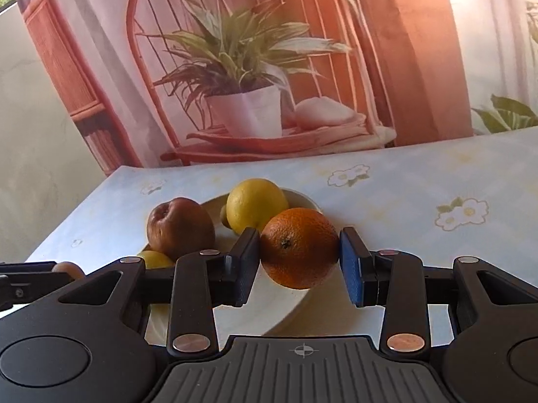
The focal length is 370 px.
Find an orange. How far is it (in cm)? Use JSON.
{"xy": [298, 242], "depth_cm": 12.8}
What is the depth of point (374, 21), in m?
0.420
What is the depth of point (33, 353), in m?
0.044
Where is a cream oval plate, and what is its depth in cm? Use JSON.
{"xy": [271, 304], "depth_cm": 25.3}
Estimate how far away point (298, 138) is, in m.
0.545
